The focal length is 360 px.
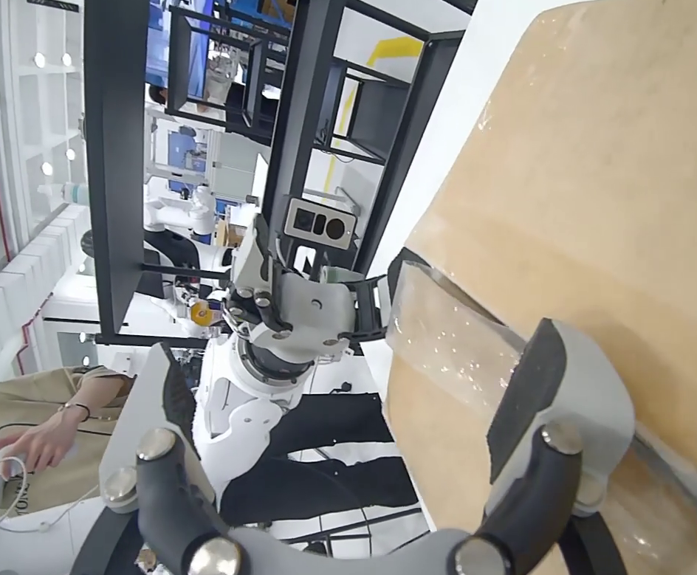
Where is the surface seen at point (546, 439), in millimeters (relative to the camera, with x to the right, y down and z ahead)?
(39, 31, 67)

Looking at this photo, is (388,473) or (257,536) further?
(388,473)

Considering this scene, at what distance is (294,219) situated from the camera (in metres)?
0.300

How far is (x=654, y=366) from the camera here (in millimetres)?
99

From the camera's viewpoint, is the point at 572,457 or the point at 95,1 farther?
the point at 95,1

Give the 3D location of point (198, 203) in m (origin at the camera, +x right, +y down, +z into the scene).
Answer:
(-0.585, -0.314, 1.434)

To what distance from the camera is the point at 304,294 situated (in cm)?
24.6

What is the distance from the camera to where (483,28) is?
1.454 feet

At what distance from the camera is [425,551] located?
2.24 inches

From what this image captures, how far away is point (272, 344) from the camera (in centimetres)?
25.9

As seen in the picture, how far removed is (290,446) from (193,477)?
34.26 inches

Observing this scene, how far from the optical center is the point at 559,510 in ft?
0.193

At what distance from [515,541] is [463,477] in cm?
12.5

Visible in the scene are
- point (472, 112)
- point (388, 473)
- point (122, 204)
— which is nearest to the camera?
point (472, 112)

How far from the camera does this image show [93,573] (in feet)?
0.219

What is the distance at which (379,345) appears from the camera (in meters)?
0.553

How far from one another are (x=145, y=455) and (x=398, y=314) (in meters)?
0.185

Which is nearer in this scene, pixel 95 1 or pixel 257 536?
pixel 257 536

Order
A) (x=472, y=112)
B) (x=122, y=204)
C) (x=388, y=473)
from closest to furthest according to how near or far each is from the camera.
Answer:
(x=472, y=112) < (x=122, y=204) < (x=388, y=473)

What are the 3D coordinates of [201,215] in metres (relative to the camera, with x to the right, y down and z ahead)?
(-0.568, -0.265, 1.418)

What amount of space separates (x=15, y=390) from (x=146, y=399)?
94.9cm

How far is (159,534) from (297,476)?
86.0 cm
